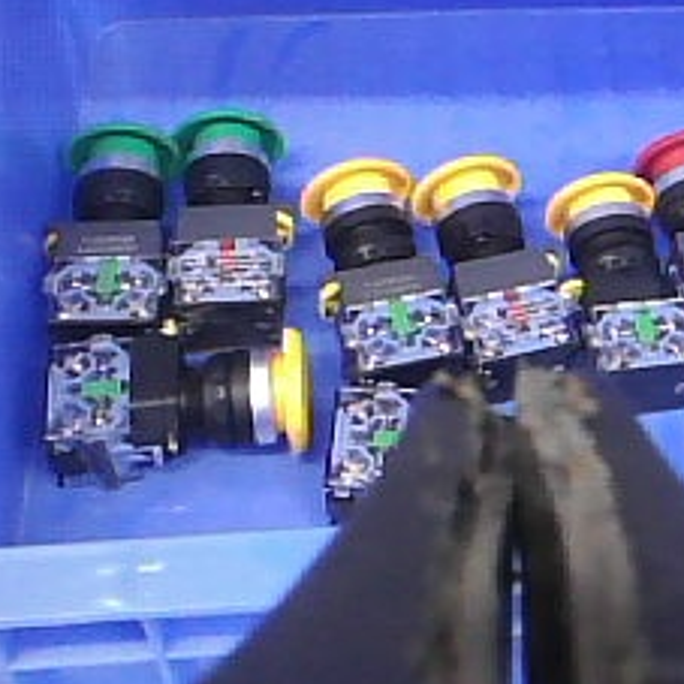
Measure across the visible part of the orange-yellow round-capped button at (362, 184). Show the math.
Actual size ~ 3.6 cm
Edge pixels: (302, 198), (408, 174)
Size in pixels = sqrt((408 - 302)**2 + (198 - 174)**2) = 109 px
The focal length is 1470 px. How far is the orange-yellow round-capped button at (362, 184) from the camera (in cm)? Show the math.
Distance = focal length * actual size / size in pixels = 1470 * 3.6 / 109 = 48.6 cm
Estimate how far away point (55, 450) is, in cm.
42.5
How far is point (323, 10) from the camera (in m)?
0.576
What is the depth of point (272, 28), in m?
0.573
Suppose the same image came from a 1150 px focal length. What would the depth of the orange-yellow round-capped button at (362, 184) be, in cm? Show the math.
Distance = focal length * actual size / size in pixels = 1150 * 3.6 / 109 = 38.0 cm
